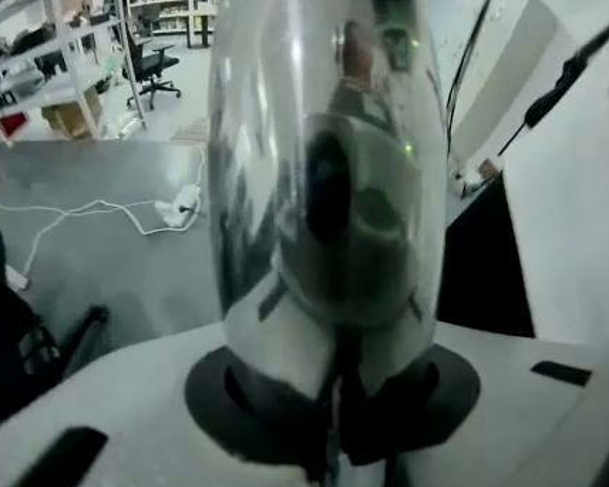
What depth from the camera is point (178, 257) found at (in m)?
0.854

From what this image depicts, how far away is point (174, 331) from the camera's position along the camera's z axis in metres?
0.719

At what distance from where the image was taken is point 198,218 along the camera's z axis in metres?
0.955

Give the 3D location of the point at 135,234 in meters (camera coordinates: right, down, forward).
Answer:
(-0.763, -0.013, 0.861)

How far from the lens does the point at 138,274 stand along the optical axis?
0.786 meters

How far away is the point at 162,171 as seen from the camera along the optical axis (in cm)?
105.2

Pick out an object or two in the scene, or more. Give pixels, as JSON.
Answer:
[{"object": "chrome wand", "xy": [327, 126]}]

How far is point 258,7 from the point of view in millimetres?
96

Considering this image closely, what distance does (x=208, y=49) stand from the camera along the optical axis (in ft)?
10.741

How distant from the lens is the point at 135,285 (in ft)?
2.499
